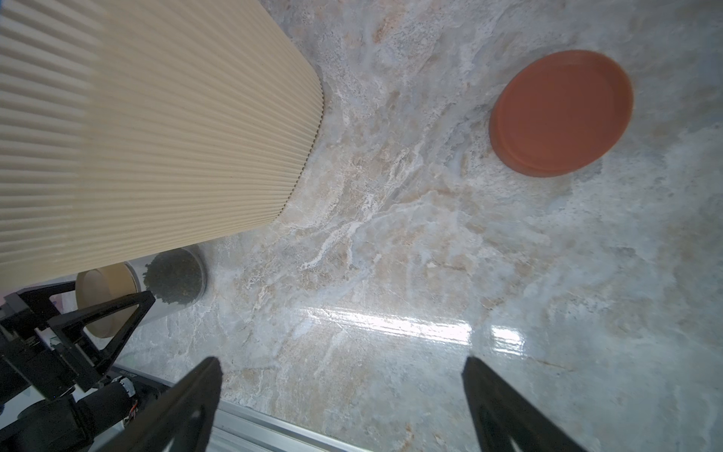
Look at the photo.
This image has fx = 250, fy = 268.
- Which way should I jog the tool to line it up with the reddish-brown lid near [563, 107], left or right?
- Right.
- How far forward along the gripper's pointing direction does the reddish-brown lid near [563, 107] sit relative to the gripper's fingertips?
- Around 14.6 centimetres.
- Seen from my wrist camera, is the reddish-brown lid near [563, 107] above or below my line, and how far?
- Up: 7.8 centimetres.
